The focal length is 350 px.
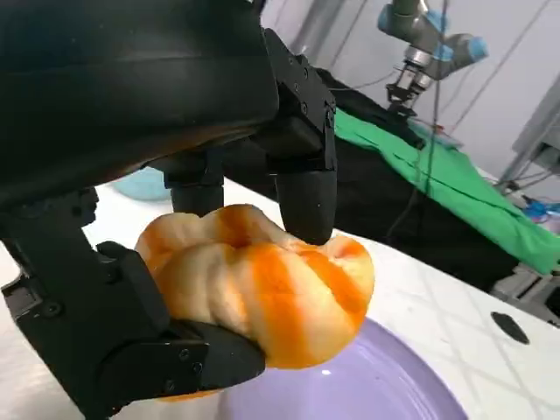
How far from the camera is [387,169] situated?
0.70 meters

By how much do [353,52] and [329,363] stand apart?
6.067 ft

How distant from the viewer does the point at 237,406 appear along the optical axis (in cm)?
21.9

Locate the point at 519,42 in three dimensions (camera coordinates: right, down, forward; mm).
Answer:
(1129, -817, 1638)

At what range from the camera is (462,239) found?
0.72m

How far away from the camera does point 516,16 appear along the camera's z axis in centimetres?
159.7

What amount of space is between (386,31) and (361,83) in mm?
822

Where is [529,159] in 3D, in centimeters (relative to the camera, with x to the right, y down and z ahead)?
(85.5, -18.1, 118.8)

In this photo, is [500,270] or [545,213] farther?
[545,213]

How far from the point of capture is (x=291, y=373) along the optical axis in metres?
0.26

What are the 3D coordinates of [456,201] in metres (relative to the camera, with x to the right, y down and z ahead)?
(0.352, -0.020, 0.704)

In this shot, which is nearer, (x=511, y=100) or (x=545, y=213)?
(x=545, y=213)

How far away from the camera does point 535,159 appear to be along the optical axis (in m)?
1.19

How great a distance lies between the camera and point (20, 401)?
172 millimetres

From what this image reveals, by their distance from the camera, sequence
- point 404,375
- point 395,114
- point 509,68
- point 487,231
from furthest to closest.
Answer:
point 509,68 > point 395,114 > point 487,231 > point 404,375

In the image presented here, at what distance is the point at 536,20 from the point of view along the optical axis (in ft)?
5.22

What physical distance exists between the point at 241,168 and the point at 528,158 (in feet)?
3.51

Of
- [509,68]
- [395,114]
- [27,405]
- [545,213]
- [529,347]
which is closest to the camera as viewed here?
[27,405]

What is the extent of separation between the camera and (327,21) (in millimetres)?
1788

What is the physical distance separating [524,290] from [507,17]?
1.49 m

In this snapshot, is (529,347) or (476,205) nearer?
(529,347)

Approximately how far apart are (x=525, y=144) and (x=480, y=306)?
0.97m

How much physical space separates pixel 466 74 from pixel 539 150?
754mm
